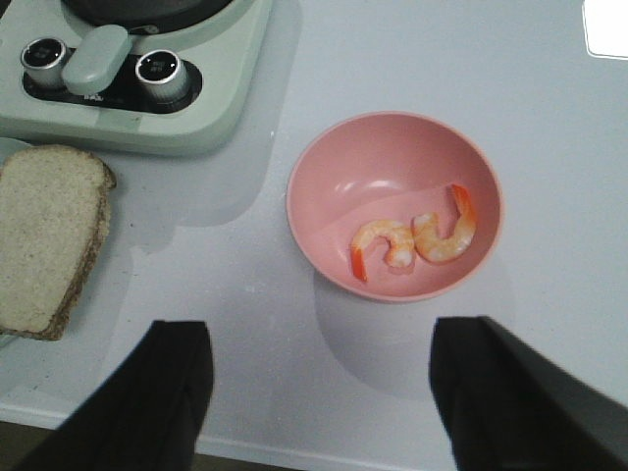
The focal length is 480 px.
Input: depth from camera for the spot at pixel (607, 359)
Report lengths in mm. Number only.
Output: 314
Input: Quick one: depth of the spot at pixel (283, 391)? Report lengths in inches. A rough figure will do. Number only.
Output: 12
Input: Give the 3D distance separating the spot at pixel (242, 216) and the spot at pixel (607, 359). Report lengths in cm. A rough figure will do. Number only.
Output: 27
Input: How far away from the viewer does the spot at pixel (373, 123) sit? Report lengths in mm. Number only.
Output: 338
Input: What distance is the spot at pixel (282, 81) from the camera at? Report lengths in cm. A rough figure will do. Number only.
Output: 43
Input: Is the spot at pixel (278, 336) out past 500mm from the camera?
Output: Nope.
